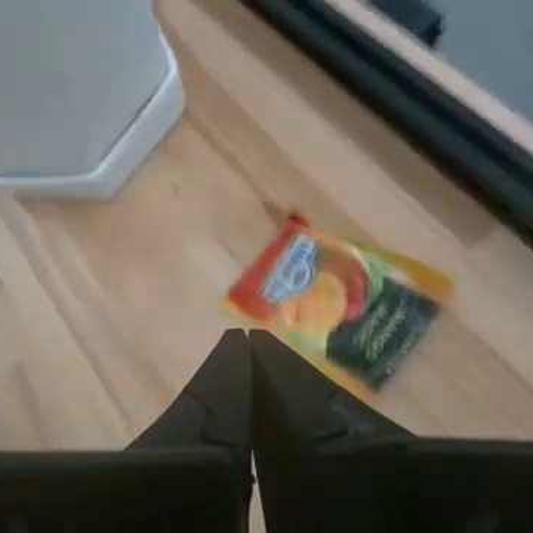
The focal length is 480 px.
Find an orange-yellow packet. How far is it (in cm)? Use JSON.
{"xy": [342, 295], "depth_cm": 20.0}
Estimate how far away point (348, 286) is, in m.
0.200
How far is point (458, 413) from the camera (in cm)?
18.2
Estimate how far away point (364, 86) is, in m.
0.222
